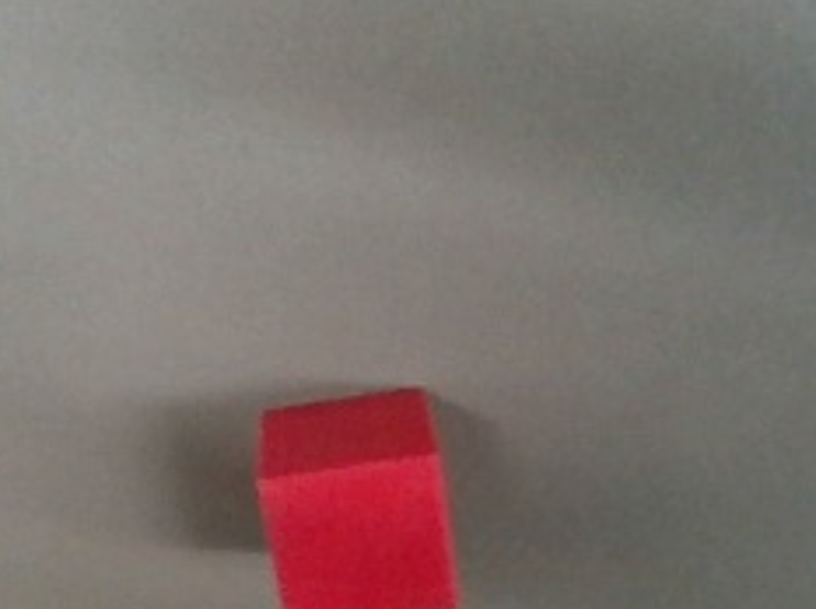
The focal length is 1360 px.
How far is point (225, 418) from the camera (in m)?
0.27
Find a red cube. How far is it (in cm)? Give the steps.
Position in the image: (344, 467)
Edge pixels: (267, 522), (447, 498)
Apparent span = √((447 - 267)² + (522 - 498)²) = 182 px
Real span ≈ 3.2 cm
Depth = focal length × real span / apparent span = 1360 × 3.2 / 182 = 23.9 cm
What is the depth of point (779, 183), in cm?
25.7
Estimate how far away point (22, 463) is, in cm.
27.9
